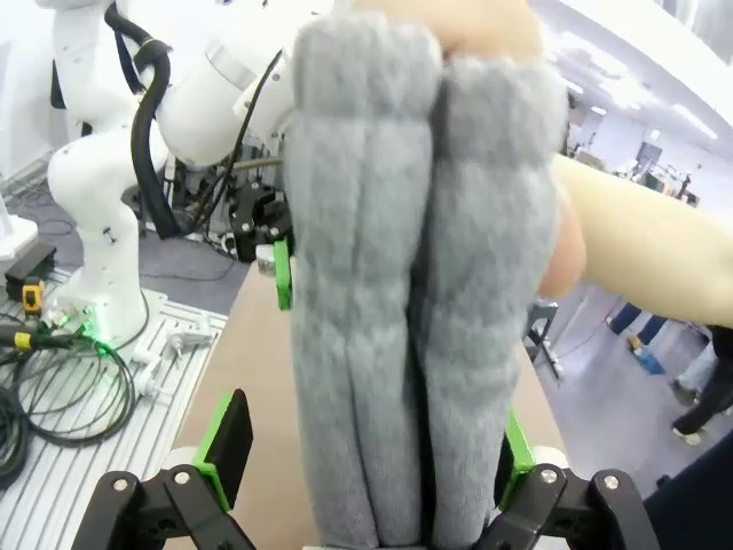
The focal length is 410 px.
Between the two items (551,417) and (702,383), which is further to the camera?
(702,383)

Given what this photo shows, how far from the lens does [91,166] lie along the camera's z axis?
19.38 inches

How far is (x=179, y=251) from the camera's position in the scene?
2361 millimetres

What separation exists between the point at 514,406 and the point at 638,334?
2.98 m

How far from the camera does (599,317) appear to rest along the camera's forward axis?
317.3cm

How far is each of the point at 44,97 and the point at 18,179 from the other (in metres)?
0.69

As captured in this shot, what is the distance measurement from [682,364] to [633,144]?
139.45 inches

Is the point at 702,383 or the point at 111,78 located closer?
the point at 111,78

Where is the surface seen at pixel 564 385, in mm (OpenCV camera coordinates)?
(1179, 598, 2240)

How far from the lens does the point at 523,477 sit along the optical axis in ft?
0.30

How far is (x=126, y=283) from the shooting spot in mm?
671

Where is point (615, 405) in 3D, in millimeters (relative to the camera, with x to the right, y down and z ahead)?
(1552, 746, 2189)

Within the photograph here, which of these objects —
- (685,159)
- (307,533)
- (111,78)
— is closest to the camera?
(307,533)

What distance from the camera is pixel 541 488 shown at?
0.08 m

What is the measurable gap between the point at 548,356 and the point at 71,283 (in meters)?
2.52

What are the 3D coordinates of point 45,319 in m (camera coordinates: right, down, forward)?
(-0.650, 0.068, 0.657)

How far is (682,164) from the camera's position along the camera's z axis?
14.995 feet

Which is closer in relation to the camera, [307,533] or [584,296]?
[307,533]

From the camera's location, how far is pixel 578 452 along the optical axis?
1.79 m

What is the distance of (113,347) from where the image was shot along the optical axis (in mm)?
672

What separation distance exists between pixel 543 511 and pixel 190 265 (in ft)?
8.09

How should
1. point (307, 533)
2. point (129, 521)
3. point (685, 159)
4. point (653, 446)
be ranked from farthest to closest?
point (685, 159)
point (653, 446)
point (307, 533)
point (129, 521)

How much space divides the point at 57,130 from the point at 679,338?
20.660 feet
